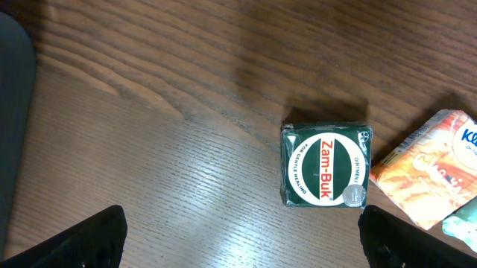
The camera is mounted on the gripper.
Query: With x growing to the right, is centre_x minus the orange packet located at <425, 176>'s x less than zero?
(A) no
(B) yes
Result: B
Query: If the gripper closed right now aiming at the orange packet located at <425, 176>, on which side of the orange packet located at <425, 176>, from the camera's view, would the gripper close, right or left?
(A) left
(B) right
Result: A
